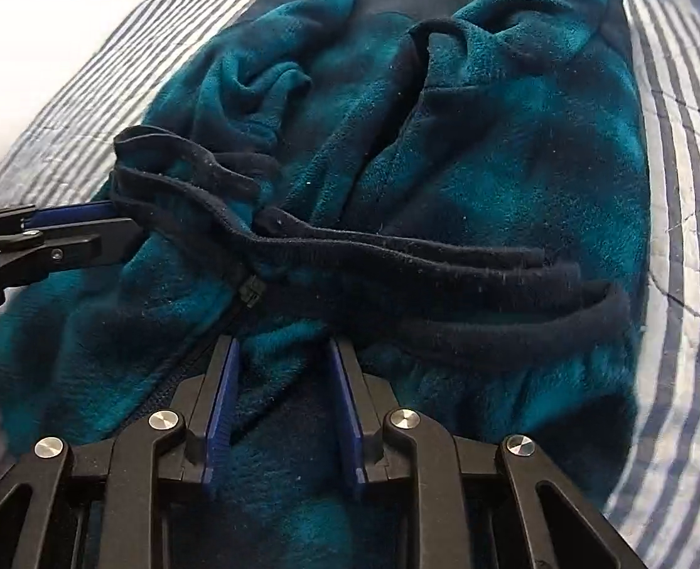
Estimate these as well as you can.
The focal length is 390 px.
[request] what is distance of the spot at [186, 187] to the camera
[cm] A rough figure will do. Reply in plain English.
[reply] In this image, the depth of the spot at [186, 187] is roughly 14cm.
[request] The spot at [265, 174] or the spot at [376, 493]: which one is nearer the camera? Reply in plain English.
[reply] Of the spot at [265, 174] and the spot at [376, 493], the camera is closer to the spot at [376, 493].
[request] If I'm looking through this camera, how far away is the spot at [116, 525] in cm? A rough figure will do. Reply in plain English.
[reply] From the viewpoint of this photo, the spot at [116, 525] is 5cm away.
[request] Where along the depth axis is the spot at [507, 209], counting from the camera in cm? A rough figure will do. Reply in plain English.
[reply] Measured from the camera, the spot at [507, 209] is 13cm away.
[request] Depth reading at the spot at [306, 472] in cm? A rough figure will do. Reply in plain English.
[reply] The spot at [306, 472] sits 11cm from the camera.
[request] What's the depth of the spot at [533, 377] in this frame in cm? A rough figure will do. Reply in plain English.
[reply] The range from the camera to the spot at [533, 377] is 11cm.
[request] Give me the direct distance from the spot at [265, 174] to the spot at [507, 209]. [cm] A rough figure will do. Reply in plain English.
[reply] The distance separating the spot at [265, 174] and the spot at [507, 209] is roughly 10cm.
